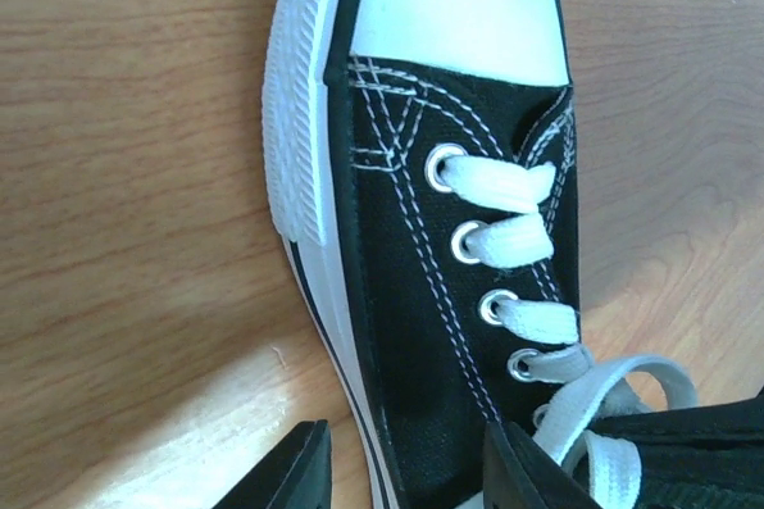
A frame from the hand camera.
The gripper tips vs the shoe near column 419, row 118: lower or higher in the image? lower
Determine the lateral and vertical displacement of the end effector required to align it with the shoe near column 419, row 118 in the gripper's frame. 2 millimetres to the right / 58 millimetres up
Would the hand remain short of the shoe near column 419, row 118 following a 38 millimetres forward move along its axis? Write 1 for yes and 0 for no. 0
